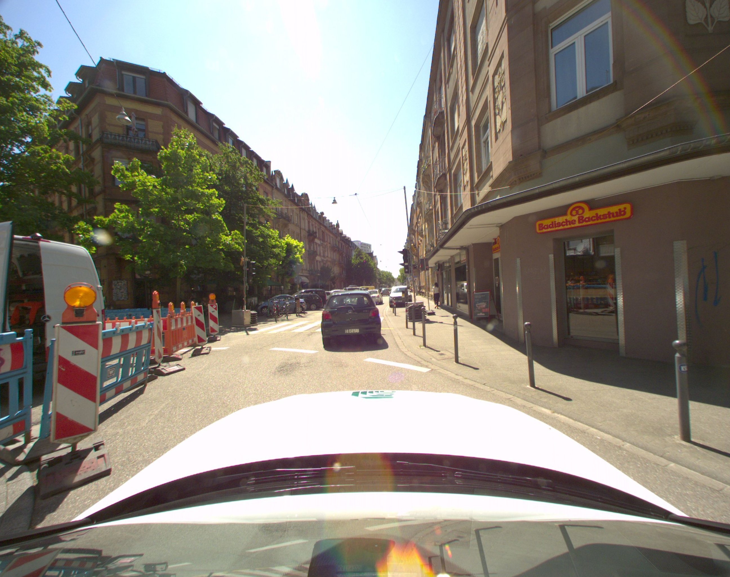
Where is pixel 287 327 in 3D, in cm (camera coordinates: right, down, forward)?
(-376, 183, 1252)

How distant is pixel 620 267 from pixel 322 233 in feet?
211

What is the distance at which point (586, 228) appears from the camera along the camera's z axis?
554 cm

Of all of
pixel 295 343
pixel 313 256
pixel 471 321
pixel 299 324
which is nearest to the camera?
pixel 295 343

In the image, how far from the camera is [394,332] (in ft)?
30.4

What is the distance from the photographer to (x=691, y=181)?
4627 millimetres

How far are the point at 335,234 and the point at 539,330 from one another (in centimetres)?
7646

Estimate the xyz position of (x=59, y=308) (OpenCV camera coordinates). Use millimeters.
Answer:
(-6154, 425, 5408)

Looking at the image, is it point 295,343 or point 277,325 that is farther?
point 277,325

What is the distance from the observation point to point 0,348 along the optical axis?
7.98 feet

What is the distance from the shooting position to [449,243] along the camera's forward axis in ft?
34.4

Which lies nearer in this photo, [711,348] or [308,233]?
[711,348]

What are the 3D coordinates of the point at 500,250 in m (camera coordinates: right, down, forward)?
(3.30, -0.91, 6.94)

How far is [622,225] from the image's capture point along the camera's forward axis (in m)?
5.11

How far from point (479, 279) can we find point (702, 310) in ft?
20.4

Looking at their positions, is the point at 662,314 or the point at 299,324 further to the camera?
the point at 299,324

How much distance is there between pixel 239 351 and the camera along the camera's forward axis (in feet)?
24.2

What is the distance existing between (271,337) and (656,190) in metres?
10.5

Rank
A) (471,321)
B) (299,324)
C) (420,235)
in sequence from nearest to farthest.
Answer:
1. (471,321)
2. (299,324)
3. (420,235)

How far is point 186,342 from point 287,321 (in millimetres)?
7871

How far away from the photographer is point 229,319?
16.7 m

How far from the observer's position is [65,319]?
4.84 metres

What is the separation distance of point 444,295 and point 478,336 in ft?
26.7
